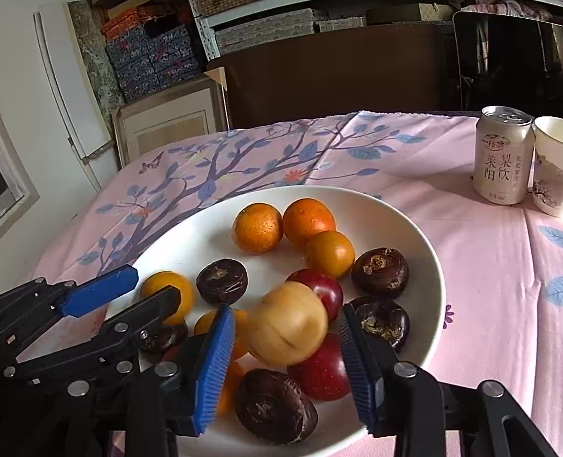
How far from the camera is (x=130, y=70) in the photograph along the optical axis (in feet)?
4.104

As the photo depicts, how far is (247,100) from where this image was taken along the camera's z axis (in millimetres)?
1109

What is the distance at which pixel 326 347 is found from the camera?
148 millimetres

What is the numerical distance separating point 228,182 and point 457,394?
0.397 m

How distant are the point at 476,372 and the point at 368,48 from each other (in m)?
1.027

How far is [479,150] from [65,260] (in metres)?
0.542

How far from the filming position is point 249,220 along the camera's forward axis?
0.257m

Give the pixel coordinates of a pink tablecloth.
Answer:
[507, 274]

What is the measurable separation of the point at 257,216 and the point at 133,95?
148.1 centimetres

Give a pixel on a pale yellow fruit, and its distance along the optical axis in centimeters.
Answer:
(288,324), 12.0 centimeters

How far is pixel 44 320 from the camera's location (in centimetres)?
13.4

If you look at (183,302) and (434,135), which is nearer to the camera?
(183,302)

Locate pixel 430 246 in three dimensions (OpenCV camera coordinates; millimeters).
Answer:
(105, 12, 196)

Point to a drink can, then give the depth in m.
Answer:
(504, 155), 0.221 m

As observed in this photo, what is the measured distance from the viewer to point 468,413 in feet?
0.197

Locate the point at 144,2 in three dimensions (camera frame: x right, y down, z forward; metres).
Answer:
(-0.676, -1.114, 1.074)

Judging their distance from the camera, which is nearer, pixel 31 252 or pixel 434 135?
pixel 434 135

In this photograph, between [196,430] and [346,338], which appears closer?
[196,430]

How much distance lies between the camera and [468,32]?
65.6cm

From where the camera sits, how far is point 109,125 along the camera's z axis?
4.335 ft
